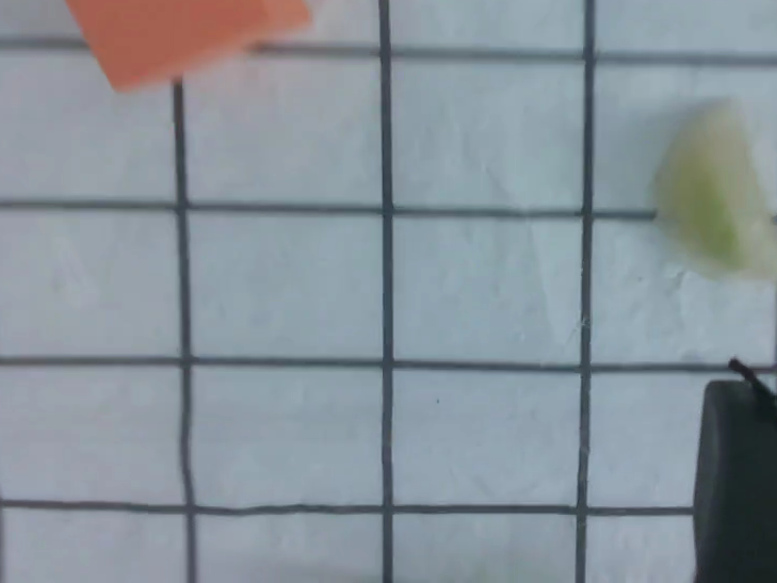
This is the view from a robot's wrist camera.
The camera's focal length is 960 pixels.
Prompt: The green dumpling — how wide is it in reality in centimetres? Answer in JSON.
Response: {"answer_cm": 2.7}

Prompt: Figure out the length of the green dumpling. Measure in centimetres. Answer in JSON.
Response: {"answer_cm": 4.1}

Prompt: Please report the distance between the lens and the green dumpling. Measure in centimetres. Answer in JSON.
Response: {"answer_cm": 23.3}

